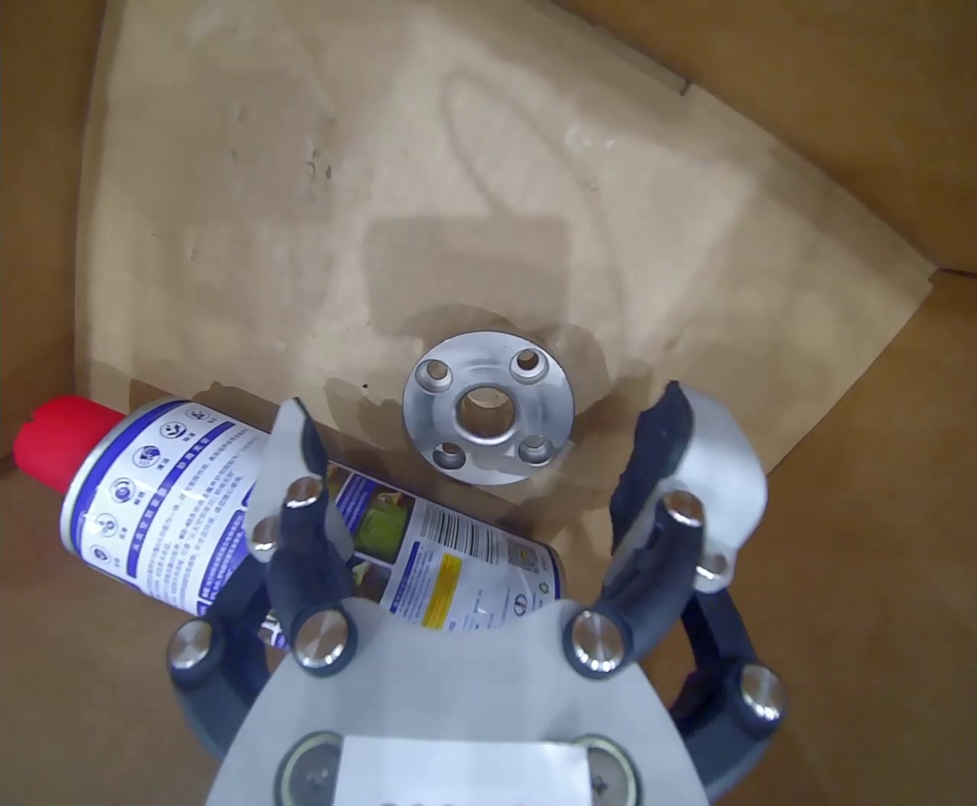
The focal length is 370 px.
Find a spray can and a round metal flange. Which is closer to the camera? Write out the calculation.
Spray can: at (157, 485), depth ≈ 10.2 cm
Round metal flange: at (486, 398), depth ≈ 13.3 cm
Comparison: 10.2 < 13.3
Answer: spray can
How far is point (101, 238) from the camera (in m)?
0.128
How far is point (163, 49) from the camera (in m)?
0.103
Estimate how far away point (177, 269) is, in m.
0.131
